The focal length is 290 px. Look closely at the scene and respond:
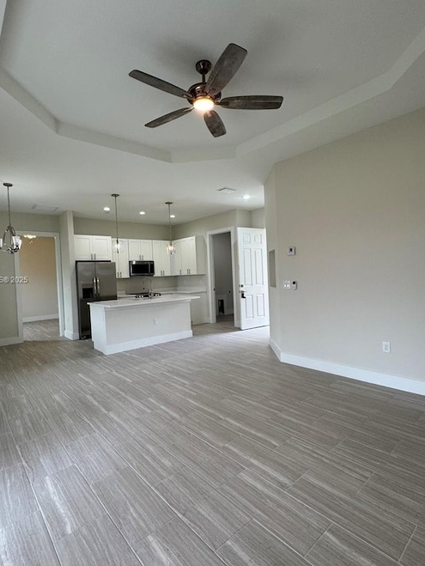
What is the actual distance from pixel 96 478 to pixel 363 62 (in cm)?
385

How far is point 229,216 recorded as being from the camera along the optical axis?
738 centimetres

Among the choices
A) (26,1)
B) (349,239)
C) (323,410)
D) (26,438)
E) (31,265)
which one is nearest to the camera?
(26,1)

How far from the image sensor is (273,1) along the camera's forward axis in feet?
6.02

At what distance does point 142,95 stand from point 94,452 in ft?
10.4

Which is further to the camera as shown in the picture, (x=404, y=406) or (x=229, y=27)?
(x=404, y=406)

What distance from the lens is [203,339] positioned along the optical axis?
6.17 metres

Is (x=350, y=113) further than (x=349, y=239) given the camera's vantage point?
No

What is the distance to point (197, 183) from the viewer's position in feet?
16.5

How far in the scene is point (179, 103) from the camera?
2.85 m

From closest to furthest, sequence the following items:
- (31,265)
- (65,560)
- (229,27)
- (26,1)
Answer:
(65,560) < (26,1) < (229,27) < (31,265)

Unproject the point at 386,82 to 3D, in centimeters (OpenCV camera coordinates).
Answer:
(151, -176, 264)

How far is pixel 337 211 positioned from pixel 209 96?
2282 mm

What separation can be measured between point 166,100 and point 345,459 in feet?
11.2

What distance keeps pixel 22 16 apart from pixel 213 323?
694 centimetres

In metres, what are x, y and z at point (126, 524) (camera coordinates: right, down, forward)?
(-0.49, 1.36, 1.60)

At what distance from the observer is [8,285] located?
20.3 ft

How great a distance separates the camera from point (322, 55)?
236 centimetres

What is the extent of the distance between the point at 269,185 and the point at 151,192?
2183mm

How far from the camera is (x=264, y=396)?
129 inches

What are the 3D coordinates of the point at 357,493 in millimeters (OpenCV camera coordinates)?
(879, 1291, 1861)

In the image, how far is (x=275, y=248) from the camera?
4.85 m

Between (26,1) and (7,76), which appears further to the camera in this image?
(7,76)
